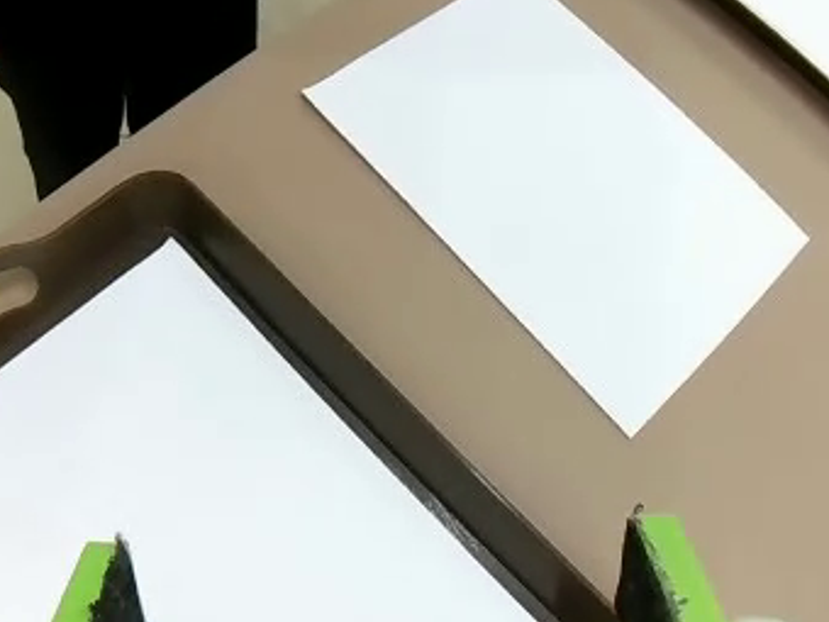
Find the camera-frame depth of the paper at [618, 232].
~522 millimeters.
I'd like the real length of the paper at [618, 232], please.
~283 millimeters.
